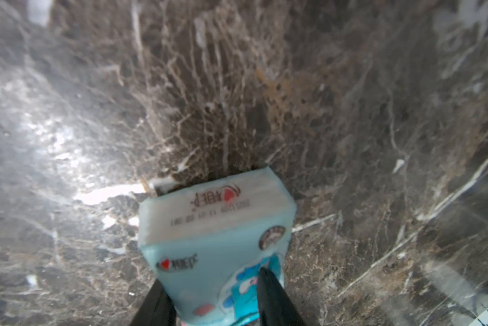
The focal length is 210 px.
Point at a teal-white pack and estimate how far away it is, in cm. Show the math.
Position in the image: (214, 230)
Opposite edges: (155, 273), (290, 234)
Span in the image = sqrt((290 - 155)^2 + (273 - 234)^2) = 141 px
True span ≈ 5.0 cm
Depth = focal length * true span / span in the image = 210 * 5.0 / 141 = 7.4 cm
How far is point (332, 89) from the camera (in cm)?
7.8
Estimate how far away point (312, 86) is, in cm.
7.6
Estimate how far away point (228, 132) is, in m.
0.08
